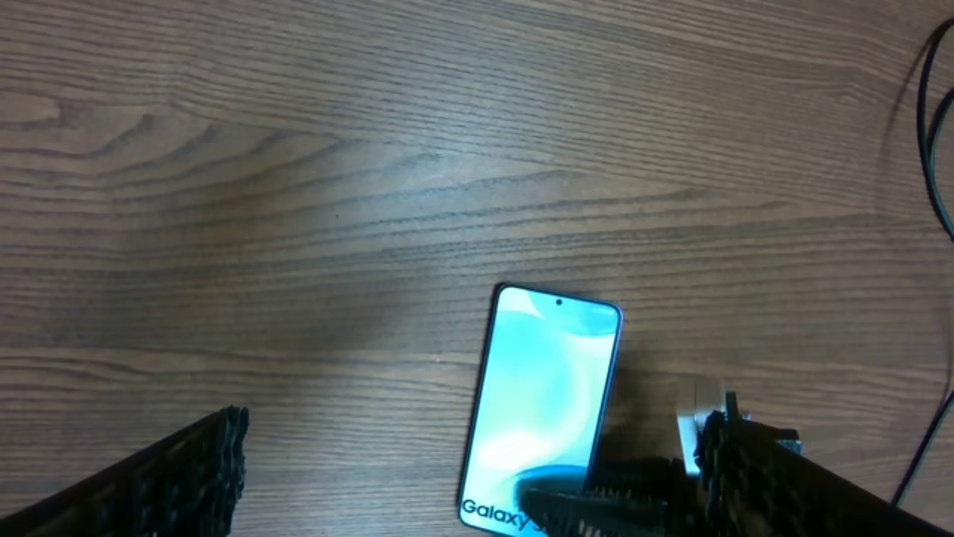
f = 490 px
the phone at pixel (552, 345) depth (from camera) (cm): 30.4
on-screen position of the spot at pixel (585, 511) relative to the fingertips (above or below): below
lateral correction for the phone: right
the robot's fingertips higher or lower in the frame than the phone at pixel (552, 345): lower
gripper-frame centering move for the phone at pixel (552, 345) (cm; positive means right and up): 4.7, -10.4
